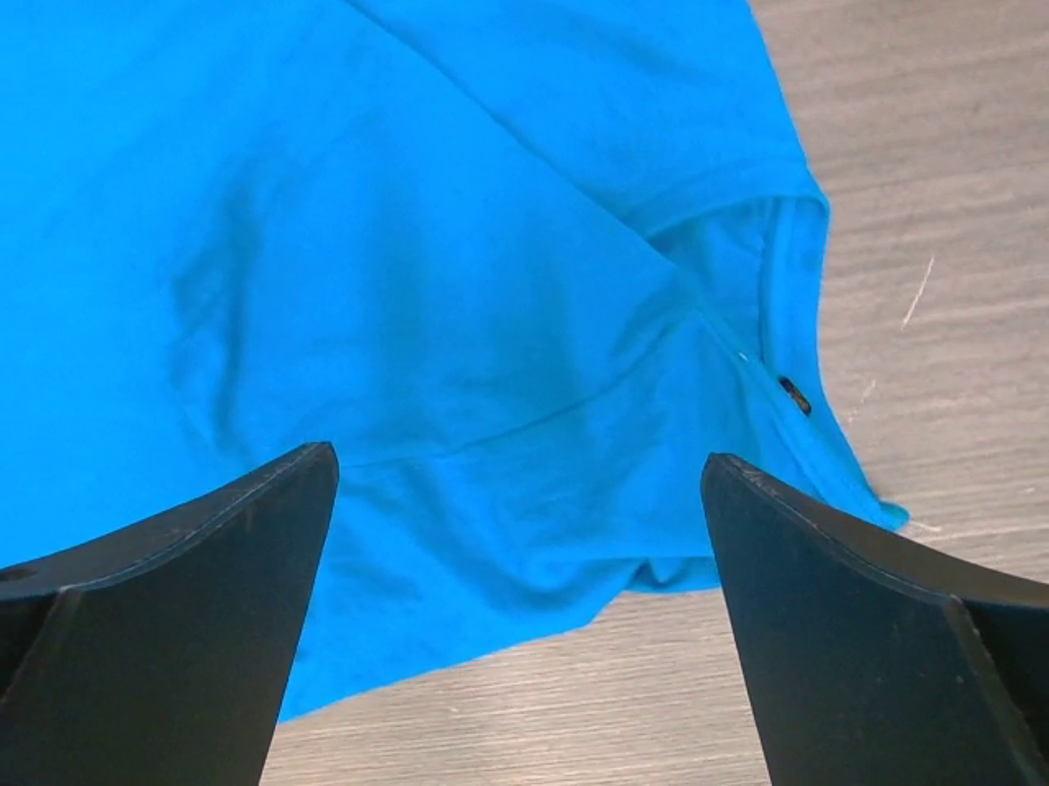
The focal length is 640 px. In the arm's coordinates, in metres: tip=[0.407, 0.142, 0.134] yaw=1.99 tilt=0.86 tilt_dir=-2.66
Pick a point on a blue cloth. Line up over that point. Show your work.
Blue cloth: at (489, 246)
Going straight down, the gripper lands at: (538, 432)
Gap right in the image ≈ -0.019 m
Gap up in the image ≈ 0.074 m
Image right, in the arm's axes = (cos(yaw), sin(yaw)) = (cos(1.99), sin(1.99)) = (-0.407, 0.913)
Image up, in the arm's axes = (-sin(yaw), cos(yaw)) = (-0.913, -0.407)
Move = gap right × image right + gap up × image up = -0.019 × (-0.407, 0.913) + 0.074 × (-0.913, -0.407) = (-0.060, -0.047) m
Target = tip + move = (0.407, 0.142) + (-0.060, -0.047) = (0.347, 0.095) m
Distance to move = √((-0.060)² + (-0.047)²) = 0.076 m
Lined up to begin with (within 0.02 m)? 0.076 ≥ 0.02, so no
